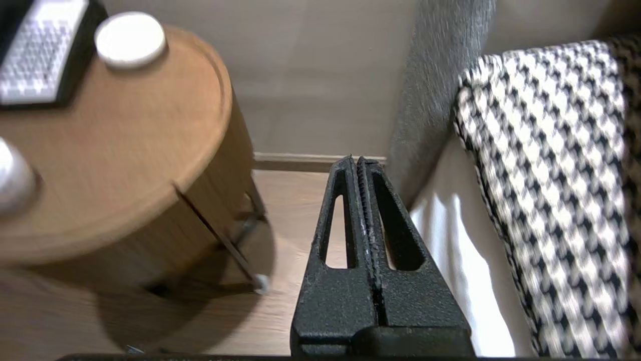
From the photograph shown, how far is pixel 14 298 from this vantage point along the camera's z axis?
0.91m

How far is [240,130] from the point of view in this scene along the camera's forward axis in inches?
19.07

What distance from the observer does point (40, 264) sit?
34.6cm

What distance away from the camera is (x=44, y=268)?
352 mm

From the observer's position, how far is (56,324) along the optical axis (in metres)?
0.85

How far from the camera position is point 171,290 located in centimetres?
89.8

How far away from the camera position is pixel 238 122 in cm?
47.8
